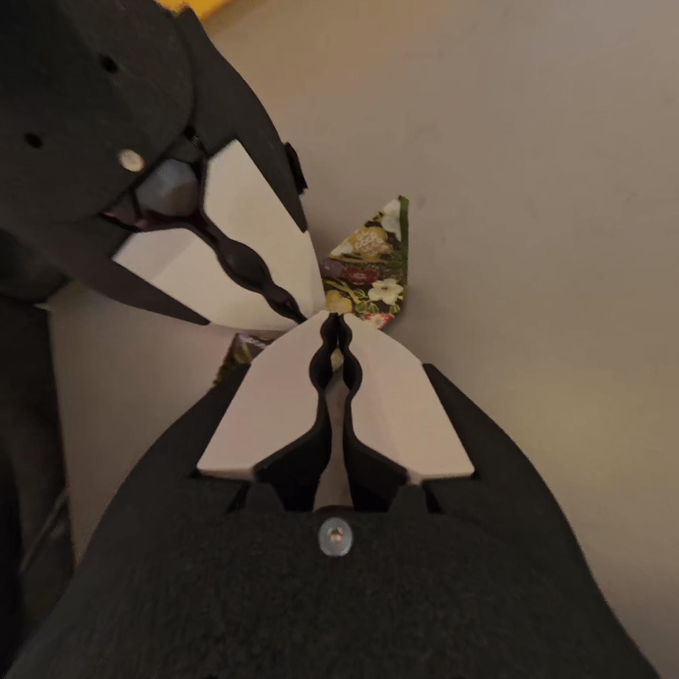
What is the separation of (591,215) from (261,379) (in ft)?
0.576

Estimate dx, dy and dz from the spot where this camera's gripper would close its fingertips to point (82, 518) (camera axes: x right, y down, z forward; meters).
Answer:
(-0.162, 0.124, 0.038)

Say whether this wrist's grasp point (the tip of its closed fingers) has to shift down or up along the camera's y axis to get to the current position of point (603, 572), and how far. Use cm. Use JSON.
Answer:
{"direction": "down", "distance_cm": 10.7}

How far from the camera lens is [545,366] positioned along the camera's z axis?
0.136 metres

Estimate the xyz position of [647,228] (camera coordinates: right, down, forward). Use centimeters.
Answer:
(14.6, -5.3, 13.5)

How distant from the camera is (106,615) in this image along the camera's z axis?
4.0cm

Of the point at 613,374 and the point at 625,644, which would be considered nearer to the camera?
the point at 625,644

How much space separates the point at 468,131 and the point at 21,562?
37.3 centimetres

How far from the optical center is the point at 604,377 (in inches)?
5.10

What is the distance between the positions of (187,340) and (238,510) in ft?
0.506

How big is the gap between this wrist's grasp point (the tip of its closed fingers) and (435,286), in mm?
57

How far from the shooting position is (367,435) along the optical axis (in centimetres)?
7.1

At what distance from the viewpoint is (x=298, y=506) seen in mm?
151

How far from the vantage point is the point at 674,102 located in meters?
0.141

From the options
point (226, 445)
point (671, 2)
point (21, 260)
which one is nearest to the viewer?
point (226, 445)

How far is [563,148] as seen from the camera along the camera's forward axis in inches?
5.93

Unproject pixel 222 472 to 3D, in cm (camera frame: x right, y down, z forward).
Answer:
(-2.6, 2.9, 6.3)

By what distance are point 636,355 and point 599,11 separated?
0.191m

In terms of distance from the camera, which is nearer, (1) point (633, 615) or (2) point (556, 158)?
(1) point (633, 615)

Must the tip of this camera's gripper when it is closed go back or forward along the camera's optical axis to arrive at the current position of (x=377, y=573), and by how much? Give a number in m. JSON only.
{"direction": "back", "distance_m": 0.098}

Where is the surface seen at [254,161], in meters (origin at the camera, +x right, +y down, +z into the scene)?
(-0.031, -0.065, 0.105)

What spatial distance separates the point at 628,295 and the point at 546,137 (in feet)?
0.306

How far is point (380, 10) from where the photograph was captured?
0.637ft

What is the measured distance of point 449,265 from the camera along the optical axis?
6.10 inches

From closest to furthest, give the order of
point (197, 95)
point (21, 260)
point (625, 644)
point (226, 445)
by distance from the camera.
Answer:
point (625, 644)
point (226, 445)
point (197, 95)
point (21, 260)

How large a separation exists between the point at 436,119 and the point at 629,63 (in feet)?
0.318

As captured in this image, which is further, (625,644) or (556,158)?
(556,158)
